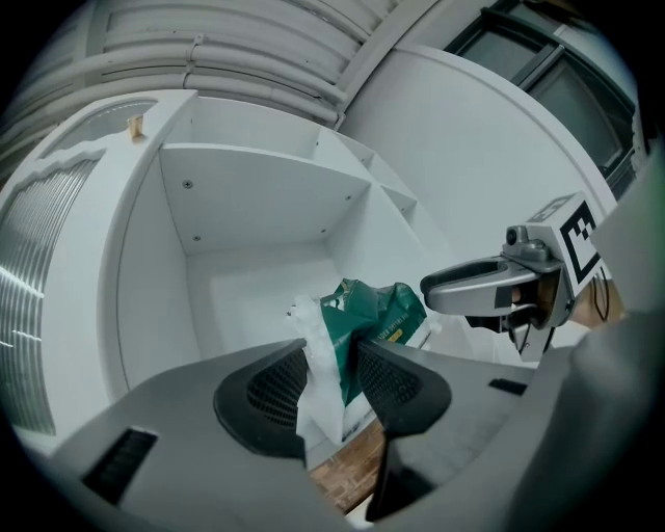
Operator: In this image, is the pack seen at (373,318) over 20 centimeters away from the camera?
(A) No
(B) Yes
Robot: (A) No
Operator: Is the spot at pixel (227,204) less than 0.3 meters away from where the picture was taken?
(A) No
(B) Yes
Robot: (B) Yes
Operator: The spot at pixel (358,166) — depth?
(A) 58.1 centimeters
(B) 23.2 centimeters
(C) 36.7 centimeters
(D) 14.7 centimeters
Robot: (C) 36.7 centimeters
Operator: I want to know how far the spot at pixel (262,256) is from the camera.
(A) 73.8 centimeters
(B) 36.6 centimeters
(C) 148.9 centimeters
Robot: (B) 36.6 centimeters
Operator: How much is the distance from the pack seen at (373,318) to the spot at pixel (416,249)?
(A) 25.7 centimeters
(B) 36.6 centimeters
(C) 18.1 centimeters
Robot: (A) 25.7 centimeters
